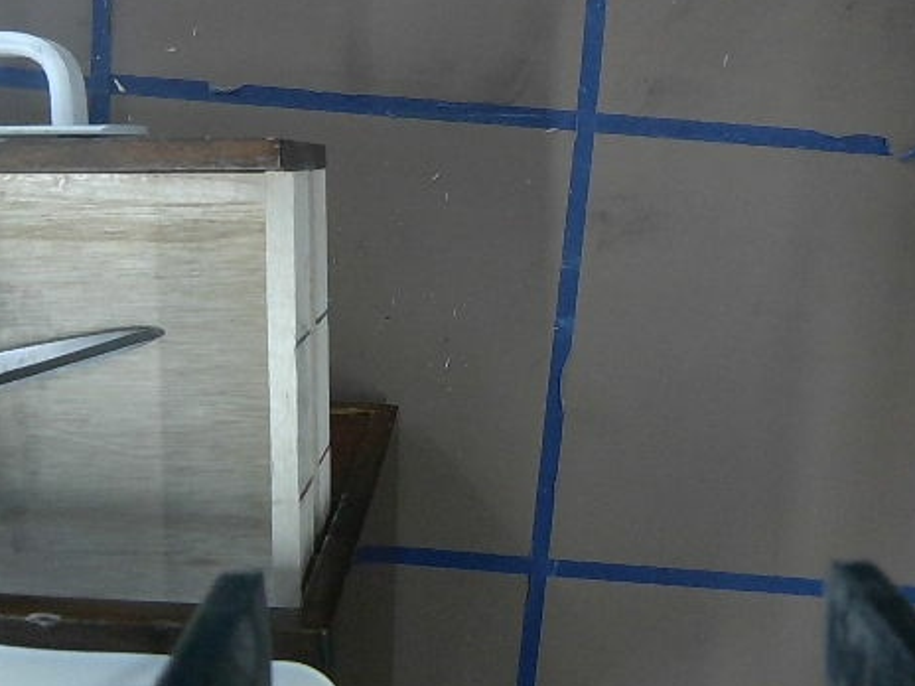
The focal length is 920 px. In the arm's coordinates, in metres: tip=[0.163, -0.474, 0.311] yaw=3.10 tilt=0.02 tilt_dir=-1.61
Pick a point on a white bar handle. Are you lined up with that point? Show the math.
White bar handle: pixel (58, 68)
Where the gripper would land: (500, 321)
Offset right in the image: about -0.214 m
Offset up in the image: about 0.134 m
Image right, in the arm's axes = (cos(yaw), sin(yaw)) = (cos(3.10), sin(3.10)) = (-0.999, 0.042)
Image up, in the arm's axes = (-sin(yaw), cos(yaw)) = (-0.042, -0.999)
Move = offset right * image right + offset up * image up = -0.214 * (-0.999, 0.042) + 0.134 * (-0.042, -0.999) = (0.208, -0.143) m
New position = tip + move = (0.163, -0.474) + (0.208, -0.143) = (0.371, -0.617) m
Length of the move = sqrt(0.208^2 + (-0.143)^2) = 0.252 m
Lined up (within 0.02 m)? 0.252 >= 0.02, so no
